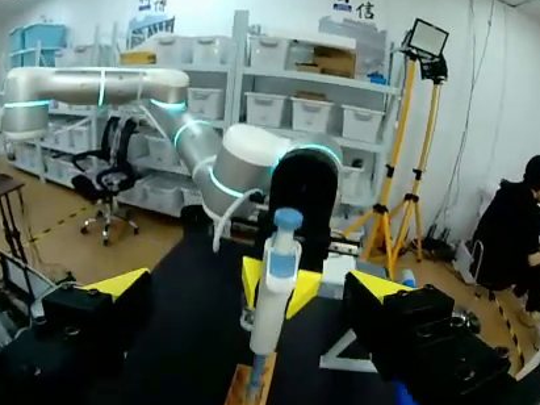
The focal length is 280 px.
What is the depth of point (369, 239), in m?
1.917
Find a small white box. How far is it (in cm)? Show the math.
Position in the image: (263, 105)
Opposite edges: (247, 107), (282, 111)
Apparent size = √((282 - 247)² + (111 - 107)²) = 35 px
Physical size ≈ 24.9 cm
Depth = focal length × physical size / apparent size = 280 × 24.9 / 35 = 199.2 cm
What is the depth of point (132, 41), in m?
2.538
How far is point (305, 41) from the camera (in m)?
1.737
